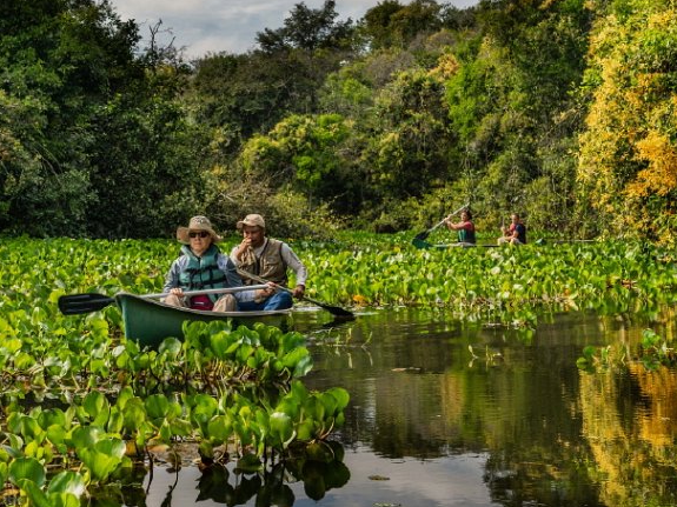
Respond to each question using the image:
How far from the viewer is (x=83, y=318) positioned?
30.5 feet

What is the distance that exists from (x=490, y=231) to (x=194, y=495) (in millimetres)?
32097

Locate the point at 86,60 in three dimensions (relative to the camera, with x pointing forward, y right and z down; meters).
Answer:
(27.81, -6.74, -5.17)

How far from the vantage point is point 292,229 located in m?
28.1

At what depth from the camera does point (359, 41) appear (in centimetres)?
5813

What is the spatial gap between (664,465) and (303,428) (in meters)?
1.66

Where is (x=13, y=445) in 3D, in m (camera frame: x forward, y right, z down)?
(4.47, -1.40, 0.83)

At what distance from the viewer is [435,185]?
139 feet

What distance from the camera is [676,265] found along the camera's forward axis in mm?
15954

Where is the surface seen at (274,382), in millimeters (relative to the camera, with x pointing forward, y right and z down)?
(7274, -443, 902)

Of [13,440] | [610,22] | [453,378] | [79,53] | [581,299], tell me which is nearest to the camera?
[13,440]

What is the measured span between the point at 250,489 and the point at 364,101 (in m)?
43.2

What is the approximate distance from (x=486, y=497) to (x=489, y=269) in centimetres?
1104

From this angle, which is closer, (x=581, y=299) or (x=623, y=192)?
(x=581, y=299)

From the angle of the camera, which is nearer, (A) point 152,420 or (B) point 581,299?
(A) point 152,420

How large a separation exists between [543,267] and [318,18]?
162 feet

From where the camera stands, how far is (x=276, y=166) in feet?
140

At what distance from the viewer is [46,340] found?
7.70m

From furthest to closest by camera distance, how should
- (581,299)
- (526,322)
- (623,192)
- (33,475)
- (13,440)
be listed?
1. (623,192)
2. (581,299)
3. (526,322)
4. (13,440)
5. (33,475)

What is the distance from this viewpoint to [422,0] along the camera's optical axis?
53.6 metres

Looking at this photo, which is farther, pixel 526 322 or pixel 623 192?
pixel 623 192

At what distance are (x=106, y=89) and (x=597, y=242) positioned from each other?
13.9 meters

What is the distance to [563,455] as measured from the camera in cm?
498
